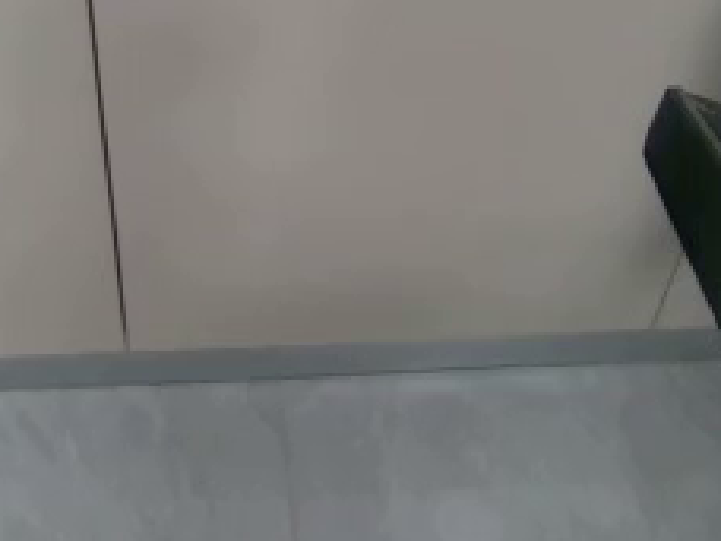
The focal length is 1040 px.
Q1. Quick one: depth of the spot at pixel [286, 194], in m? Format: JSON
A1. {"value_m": 0.652}

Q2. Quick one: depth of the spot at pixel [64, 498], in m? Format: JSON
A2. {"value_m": 0.771}

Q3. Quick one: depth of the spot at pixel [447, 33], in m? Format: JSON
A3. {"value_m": 0.584}

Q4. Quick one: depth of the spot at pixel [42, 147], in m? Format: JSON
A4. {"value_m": 0.590}

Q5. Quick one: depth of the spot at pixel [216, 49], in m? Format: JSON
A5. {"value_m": 0.562}

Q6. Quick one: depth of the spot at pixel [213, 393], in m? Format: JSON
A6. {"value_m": 0.852}

